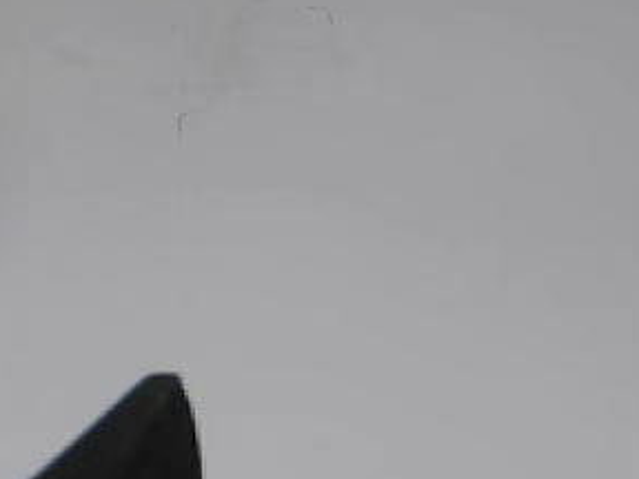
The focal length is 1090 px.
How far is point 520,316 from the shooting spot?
0.381 meters

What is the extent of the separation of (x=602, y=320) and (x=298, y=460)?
0.119m

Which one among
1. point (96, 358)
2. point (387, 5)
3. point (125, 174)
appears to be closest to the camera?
point (96, 358)

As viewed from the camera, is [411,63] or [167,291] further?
[411,63]

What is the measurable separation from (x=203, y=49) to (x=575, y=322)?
19.4 centimetres

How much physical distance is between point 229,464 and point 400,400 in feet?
0.192

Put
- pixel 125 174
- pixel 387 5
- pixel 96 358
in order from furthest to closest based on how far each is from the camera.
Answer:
pixel 387 5 > pixel 125 174 > pixel 96 358

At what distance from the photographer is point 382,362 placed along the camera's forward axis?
0.370 m

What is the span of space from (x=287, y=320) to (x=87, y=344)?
0.066 meters

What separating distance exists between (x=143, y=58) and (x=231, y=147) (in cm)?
6.1

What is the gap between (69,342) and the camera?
0.377 m

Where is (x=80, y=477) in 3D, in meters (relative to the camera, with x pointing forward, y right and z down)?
(0.097, -0.020, 0.020)

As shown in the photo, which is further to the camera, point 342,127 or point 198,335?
point 342,127

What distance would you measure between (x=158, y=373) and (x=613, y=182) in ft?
0.615

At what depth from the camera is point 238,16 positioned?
474mm

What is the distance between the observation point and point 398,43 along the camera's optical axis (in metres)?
0.466

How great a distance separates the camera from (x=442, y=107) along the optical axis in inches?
17.43

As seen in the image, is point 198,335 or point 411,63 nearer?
point 198,335

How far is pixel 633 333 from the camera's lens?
0.376 m

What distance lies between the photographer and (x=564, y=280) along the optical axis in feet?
1.280

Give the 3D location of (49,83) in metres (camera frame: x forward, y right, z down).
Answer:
(0.449, -0.105, -0.062)

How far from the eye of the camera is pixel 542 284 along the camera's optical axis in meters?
0.390

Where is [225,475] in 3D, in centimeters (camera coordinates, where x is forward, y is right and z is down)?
(34.6, -2.9, 7.4)
